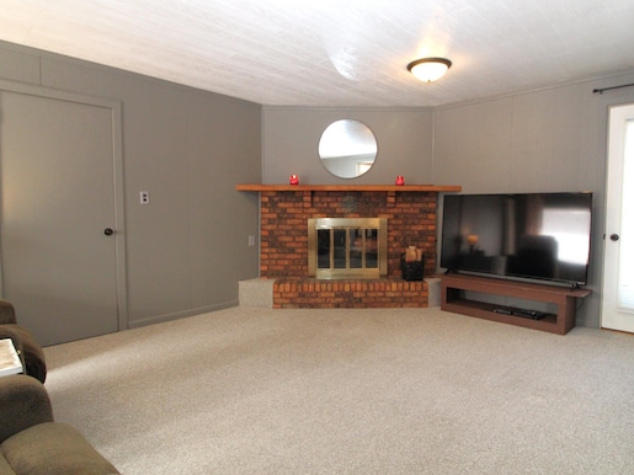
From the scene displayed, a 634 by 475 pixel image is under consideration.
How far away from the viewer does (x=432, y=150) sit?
506 cm

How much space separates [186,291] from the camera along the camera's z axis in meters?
4.36

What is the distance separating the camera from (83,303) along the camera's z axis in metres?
3.64

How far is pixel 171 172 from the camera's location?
4.17 meters

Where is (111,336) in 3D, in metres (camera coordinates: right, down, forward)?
(-1.89, 0.91, 3.73)

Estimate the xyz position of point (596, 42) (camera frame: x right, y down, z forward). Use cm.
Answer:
(216, -150, 298)

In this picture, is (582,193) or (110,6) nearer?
(110,6)

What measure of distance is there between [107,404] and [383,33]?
121 inches

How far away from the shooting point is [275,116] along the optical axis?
195 inches

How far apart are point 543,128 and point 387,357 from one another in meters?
2.95

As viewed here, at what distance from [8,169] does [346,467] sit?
3.33 m

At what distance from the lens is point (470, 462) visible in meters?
1.80

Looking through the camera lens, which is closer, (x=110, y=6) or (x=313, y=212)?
(x=110, y=6)

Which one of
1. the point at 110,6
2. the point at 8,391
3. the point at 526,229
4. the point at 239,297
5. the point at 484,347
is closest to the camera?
the point at 8,391

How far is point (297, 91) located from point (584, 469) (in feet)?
13.0

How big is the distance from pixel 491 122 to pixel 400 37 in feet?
6.87

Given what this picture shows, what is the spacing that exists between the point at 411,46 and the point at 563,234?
2275 millimetres

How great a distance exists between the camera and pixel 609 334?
3592 mm

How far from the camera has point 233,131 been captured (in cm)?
467

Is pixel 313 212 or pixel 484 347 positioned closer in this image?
pixel 484 347

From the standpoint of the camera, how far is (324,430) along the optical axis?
209cm

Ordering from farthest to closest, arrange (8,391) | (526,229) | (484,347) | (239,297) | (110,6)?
(239,297) > (526,229) > (484,347) > (110,6) > (8,391)

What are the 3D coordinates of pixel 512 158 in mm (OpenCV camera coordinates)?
(2191, -887, 4349)
